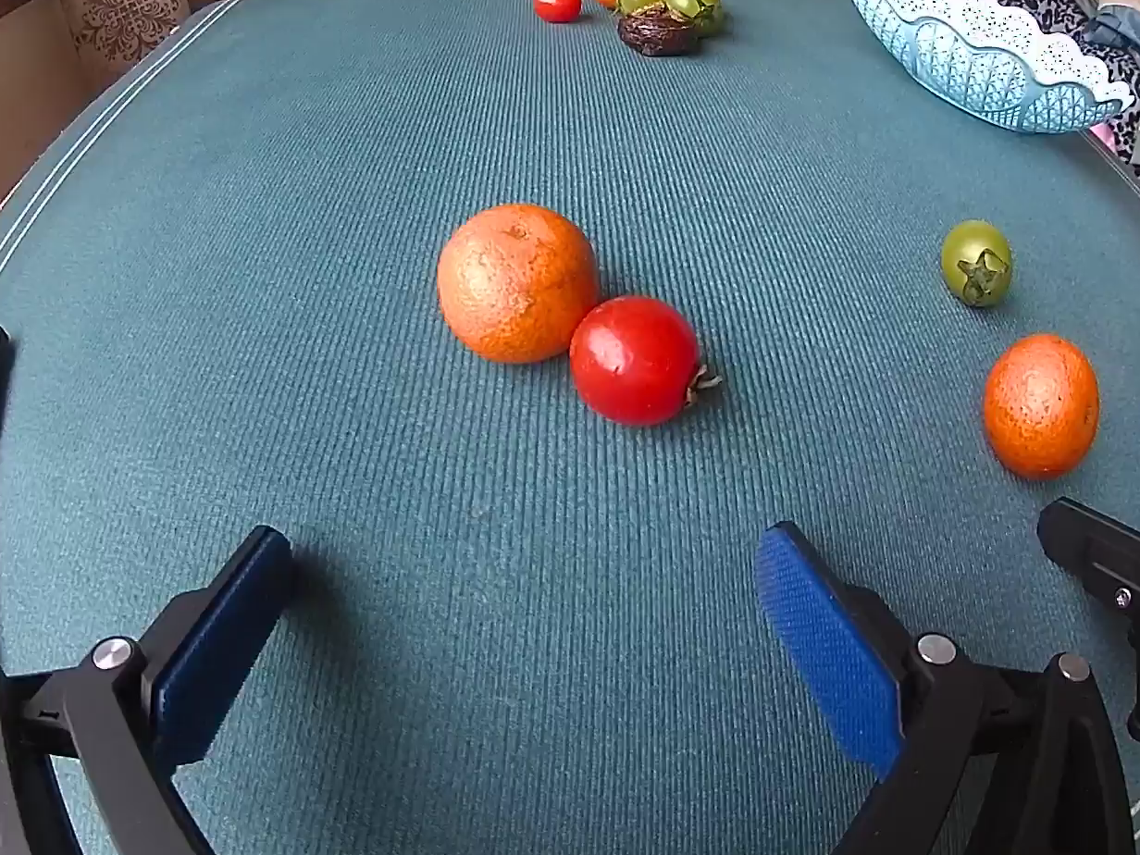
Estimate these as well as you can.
> Taking horizontal pixel position as a number rising toward the right, does the red cherry tomato at (x=636, y=361) score higher than the green tomato at (x=975, y=252)?
No
> If the red cherry tomato at (x=636, y=361) were stacked directly on top of the green tomato at (x=975, y=252), which way would the red cherry tomato at (x=636, y=361) have to shift sideways in the image: right or left?
Right
